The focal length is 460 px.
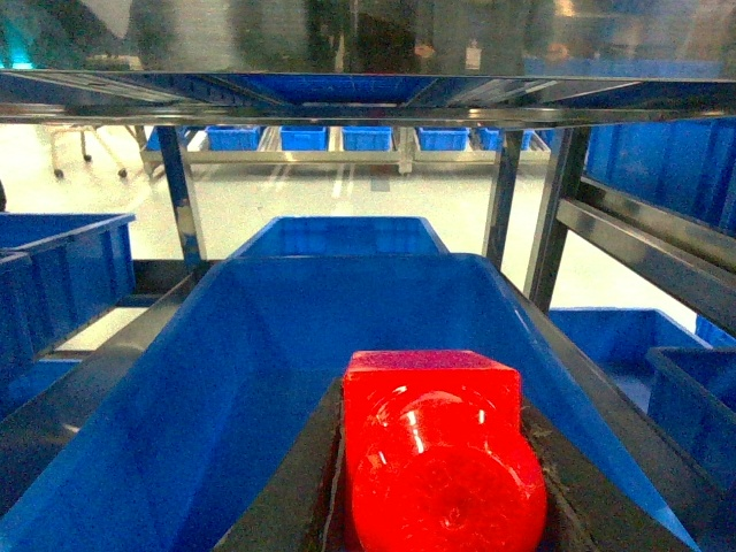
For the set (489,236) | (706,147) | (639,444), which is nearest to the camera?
(639,444)

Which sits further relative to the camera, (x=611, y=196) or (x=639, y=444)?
(x=611, y=196)

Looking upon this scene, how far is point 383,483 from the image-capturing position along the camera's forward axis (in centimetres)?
6.4

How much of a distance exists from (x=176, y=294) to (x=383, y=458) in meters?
0.926

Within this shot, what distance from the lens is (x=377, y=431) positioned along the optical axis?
0.237 ft

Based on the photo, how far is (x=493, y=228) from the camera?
1005 mm

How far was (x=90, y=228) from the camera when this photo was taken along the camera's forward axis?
85.6 cm

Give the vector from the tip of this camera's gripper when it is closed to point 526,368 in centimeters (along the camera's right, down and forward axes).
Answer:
(12.0, 4.6, 29.0)

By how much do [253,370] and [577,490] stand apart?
57.7 centimetres

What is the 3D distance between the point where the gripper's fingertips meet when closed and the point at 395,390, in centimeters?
2.6

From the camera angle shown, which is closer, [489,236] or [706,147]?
[706,147]

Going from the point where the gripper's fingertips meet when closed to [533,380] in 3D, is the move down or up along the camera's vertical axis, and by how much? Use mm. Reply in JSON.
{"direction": "down", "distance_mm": 53}

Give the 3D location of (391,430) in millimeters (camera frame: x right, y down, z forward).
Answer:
(3, 22, 70)

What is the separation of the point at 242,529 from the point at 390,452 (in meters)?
0.022

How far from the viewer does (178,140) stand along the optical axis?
3.006ft

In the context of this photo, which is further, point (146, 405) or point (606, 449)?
point (146, 405)

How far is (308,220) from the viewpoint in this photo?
1.025 m

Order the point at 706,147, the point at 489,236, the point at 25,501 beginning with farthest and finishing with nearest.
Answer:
the point at 489,236, the point at 706,147, the point at 25,501

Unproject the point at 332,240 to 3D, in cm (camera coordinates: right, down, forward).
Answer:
(-9.2, -10.4, 103.9)

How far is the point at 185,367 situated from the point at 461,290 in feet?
1.116

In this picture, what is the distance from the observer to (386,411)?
7.4 centimetres

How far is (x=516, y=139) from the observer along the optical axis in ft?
3.081

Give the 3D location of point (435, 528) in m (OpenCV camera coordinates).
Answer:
(0.009, 0.034, 0.064)

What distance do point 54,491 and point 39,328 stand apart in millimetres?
596

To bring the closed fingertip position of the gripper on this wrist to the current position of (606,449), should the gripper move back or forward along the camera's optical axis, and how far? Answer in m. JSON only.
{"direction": "forward", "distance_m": 0.171}

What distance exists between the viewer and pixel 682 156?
0.701 m

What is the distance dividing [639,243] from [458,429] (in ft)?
2.369
